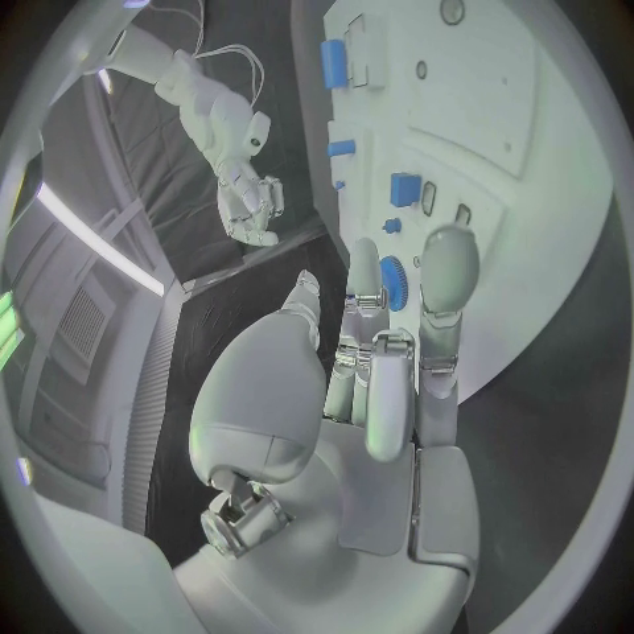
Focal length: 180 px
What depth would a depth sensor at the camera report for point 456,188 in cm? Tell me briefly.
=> Approximately 9 cm.
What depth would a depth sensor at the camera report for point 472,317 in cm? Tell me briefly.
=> Approximately 11 cm.
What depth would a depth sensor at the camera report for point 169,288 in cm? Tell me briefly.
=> Approximately 150 cm.
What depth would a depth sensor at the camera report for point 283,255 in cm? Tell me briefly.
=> Approximately 118 cm.
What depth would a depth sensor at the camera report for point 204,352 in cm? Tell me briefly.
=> Approximately 94 cm.
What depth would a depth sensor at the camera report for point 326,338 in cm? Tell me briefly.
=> Approximately 80 cm.
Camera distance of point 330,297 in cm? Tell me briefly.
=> It's 91 cm away.
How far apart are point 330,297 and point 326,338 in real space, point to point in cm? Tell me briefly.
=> Looks like 19 cm.
